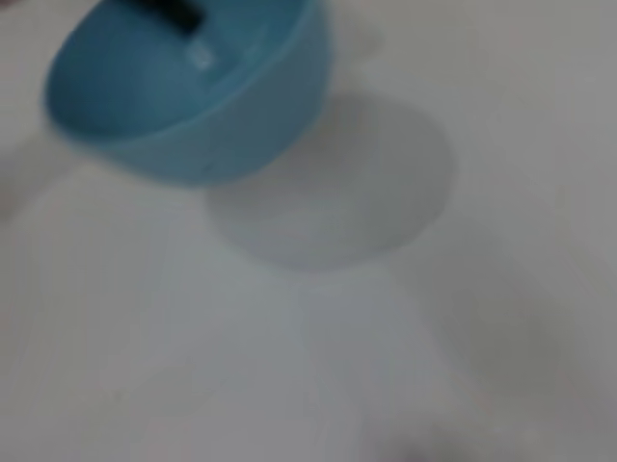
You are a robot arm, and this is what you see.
Q1. Quick one: depth of the spot at (409, 411)?
A1. 27.1 cm

Q2. The spot at (223, 428) vs the spot at (149, 269), which is nearer the lens?
A2. The spot at (223, 428)

Q3. Determine whether the spot at (465, 262) is positioned at a distance of less than 60 cm from the camera. (Y/N)
A3. Y

Q4. Distance between the spot at (409, 411) and the spot at (500, 213) please
A4. 12.0 cm

Q5. In this picture, how far from the camera is the spot at (90, 384)?
A5. 31.5 cm

Q6. Depth estimate for the spot at (500, 213), please.
A6. 32.0 cm

